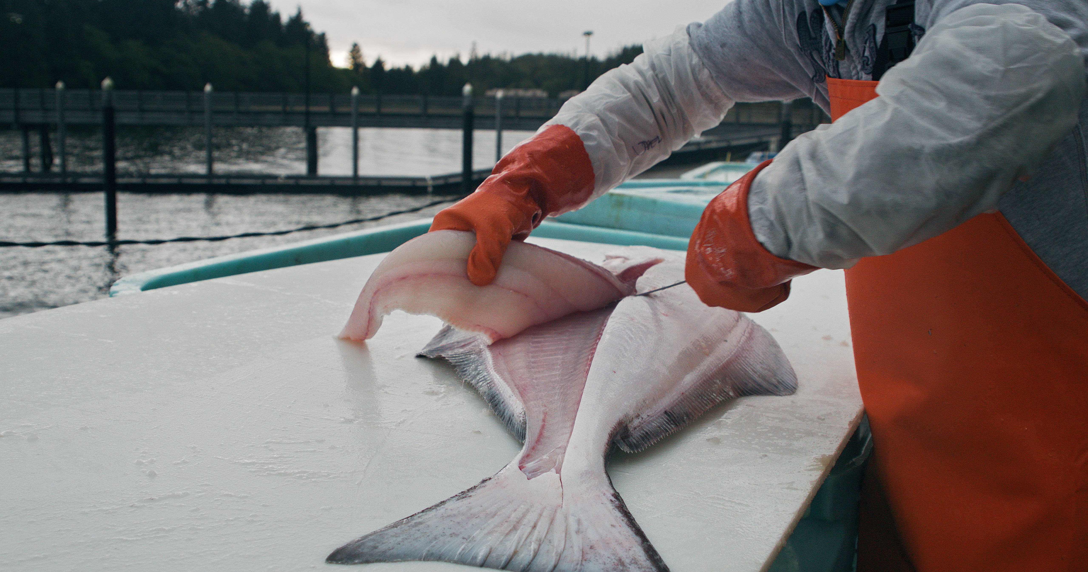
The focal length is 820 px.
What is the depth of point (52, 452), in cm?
73.6
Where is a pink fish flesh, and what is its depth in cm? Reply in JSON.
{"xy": [472, 304], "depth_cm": 95.8}
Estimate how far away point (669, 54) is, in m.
1.10
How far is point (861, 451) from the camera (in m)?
0.96
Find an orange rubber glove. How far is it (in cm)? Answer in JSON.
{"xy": [520, 197], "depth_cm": 101.3}
